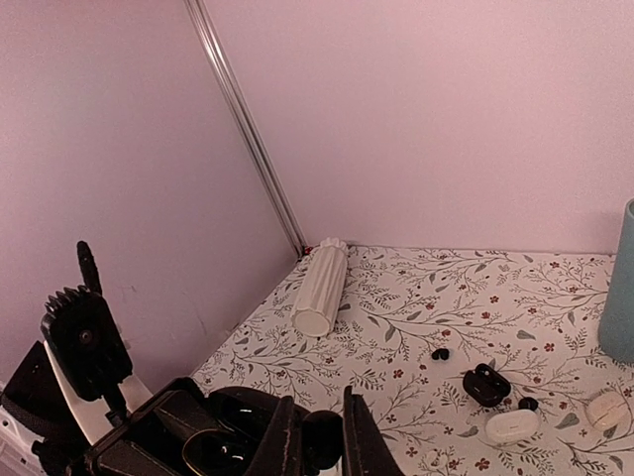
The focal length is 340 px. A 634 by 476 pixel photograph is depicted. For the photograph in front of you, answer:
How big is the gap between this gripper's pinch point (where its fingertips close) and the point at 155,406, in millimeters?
116

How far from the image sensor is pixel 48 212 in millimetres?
474

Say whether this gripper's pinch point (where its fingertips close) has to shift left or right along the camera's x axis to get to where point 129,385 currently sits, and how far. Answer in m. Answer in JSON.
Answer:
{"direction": "left", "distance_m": 0.112}

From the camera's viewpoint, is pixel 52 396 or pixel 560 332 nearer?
pixel 52 396

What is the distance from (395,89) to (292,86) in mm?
239

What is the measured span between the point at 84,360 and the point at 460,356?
480 millimetres

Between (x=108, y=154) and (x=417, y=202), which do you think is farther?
(x=417, y=202)

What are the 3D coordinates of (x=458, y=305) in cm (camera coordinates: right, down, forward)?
(24.4, 12.2, 54.9)

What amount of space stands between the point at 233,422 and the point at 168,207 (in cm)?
64.2

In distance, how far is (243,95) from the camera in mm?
779

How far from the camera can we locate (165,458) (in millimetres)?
139

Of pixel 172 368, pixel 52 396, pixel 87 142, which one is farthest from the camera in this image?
pixel 172 368

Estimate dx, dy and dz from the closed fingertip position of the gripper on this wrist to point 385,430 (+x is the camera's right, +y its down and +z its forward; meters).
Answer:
(0.090, 0.212, 0.308)

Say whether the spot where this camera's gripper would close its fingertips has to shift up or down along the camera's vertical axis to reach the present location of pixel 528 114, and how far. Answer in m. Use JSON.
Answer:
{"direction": "up", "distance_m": 0.251}

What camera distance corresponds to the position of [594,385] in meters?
0.311

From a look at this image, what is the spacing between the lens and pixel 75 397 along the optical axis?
0.453 feet

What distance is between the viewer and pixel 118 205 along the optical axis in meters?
0.586

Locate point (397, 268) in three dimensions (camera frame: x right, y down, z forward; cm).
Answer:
(17.1, 6.9, 71.3)

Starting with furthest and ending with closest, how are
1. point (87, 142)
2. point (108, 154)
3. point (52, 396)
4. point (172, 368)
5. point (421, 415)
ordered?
point (172, 368) → point (108, 154) → point (87, 142) → point (421, 415) → point (52, 396)

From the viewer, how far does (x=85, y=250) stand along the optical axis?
0.607ft

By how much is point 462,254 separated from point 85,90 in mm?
834

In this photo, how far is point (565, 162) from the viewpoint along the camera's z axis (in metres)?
0.457

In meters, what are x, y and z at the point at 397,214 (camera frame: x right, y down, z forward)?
(0.175, -0.047, 0.731)

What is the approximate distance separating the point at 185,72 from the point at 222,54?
0.110m

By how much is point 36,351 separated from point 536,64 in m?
0.685

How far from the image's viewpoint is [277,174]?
871mm
